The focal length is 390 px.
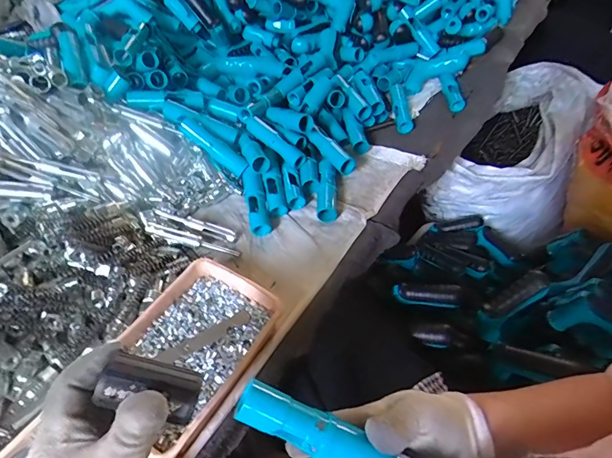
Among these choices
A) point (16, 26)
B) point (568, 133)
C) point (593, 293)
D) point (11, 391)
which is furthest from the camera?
point (16, 26)

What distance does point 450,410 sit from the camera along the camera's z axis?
0.32 metres

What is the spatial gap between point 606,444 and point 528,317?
1.376 ft

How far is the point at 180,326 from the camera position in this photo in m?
0.48

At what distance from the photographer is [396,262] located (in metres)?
0.78

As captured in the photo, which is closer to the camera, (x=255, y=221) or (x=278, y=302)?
(x=278, y=302)

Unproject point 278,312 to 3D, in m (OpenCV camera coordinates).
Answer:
(-0.032, 0.100, 0.469)

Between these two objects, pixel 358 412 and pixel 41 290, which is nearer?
pixel 358 412

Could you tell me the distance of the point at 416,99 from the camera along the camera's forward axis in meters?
0.83

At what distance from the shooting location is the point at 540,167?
806 mm

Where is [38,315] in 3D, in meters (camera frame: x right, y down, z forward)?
(-0.308, 0.100, 0.453)

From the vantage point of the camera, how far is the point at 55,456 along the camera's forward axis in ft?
0.76

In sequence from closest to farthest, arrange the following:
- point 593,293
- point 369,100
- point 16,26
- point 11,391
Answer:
point 11,391
point 593,293
point 369,100
point 16,26

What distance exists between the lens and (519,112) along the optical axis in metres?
0.94

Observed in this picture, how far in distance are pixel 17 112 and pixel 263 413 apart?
559 mm

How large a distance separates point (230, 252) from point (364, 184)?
0.26m

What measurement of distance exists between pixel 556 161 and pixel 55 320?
921mm

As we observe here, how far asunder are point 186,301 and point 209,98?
15.52 inches

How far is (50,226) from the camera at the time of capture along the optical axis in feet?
1.66

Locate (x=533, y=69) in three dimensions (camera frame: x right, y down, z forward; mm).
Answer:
(514, -361, 890)

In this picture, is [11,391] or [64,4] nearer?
[11,391]

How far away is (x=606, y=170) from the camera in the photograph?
697 millimetres

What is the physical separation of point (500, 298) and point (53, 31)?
885mm
